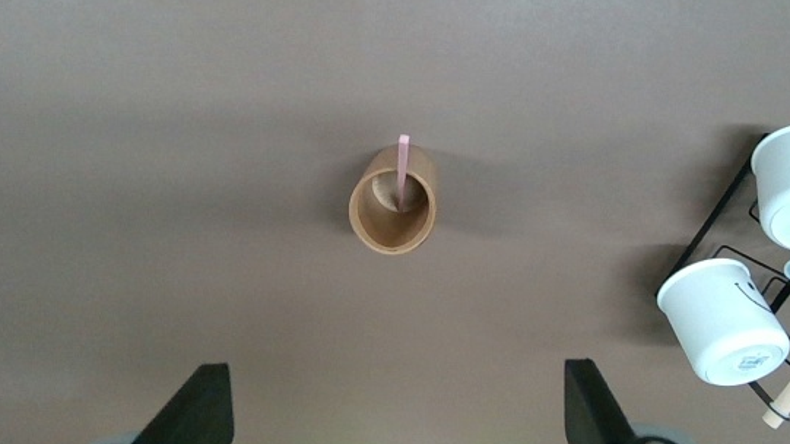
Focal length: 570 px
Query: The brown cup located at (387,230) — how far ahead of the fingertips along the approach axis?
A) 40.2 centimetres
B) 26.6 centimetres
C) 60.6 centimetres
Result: A
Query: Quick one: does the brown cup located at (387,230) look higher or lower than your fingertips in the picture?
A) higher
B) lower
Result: A
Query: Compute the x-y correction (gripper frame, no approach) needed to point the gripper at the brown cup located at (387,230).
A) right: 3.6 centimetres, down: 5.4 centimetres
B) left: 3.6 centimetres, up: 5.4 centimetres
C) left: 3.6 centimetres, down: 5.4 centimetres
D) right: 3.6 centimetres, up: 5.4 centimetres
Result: C
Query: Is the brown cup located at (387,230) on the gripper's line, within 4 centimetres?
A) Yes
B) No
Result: B
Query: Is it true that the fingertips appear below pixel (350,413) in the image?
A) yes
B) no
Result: B
